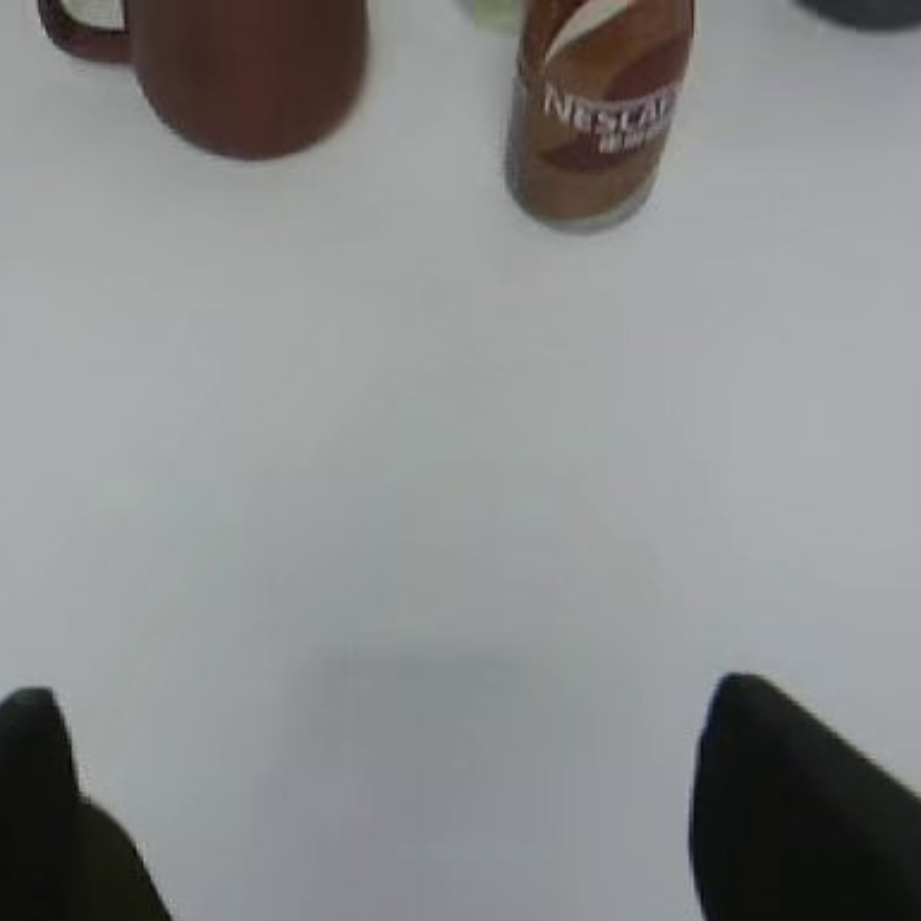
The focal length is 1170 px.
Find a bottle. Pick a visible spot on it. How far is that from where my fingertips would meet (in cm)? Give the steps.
Where the fingertips would meet: at (391, 776), depth ~ 12.1 cm
Bottle: at (601, 61), depth ~ 36.1 cm
Ahead = object depth - fingertip depth = 36.1 - 12.1 = 24.0 cm
Right of the fingertips ~ 6.2 cm
Down from the fingertips ~ -16.9 cm
Total distance = sqrt(ahead**2 + right**2 + down**2) = sqrt(24.0**2 + 6.2**2 + (-16.9)**2) = 30.0 cm
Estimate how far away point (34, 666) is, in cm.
35.2
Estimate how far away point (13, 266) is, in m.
0.416
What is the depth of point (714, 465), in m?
0.384
